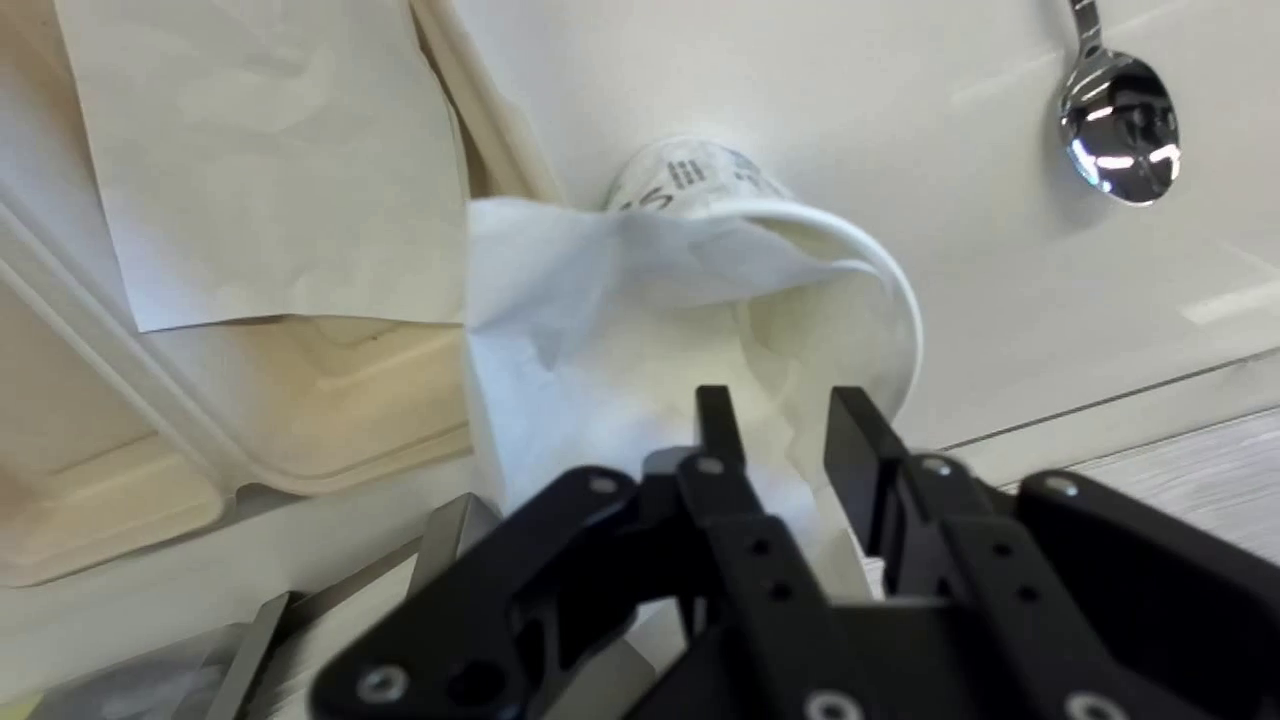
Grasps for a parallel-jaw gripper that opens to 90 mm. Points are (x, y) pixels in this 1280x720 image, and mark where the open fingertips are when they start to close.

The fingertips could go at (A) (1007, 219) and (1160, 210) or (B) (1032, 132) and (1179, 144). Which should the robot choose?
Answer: B

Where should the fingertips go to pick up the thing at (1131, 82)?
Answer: [[1027, 135], [1191, 124]]

